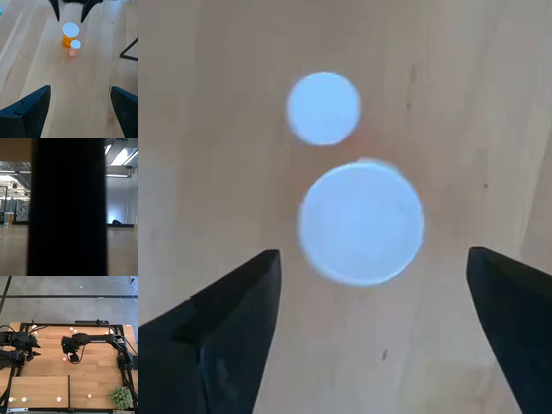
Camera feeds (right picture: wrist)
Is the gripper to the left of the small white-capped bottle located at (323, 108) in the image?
nope
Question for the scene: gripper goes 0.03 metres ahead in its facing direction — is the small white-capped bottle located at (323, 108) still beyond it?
yep
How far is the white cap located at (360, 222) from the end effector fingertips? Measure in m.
roughly 0.030 metres
